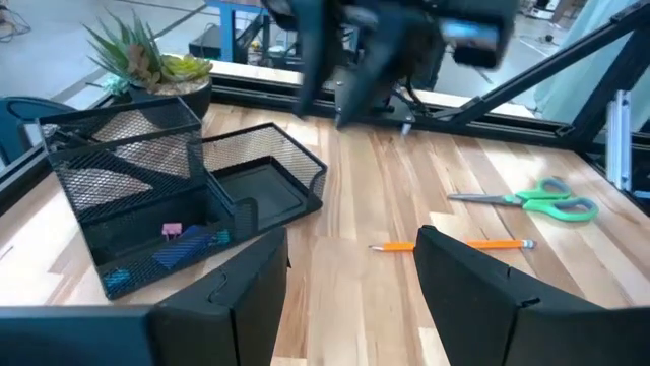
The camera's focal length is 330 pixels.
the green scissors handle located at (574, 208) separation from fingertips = 42.3 cm
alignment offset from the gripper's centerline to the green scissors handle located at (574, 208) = right by 29.8 cm, then down by 11.1 cm
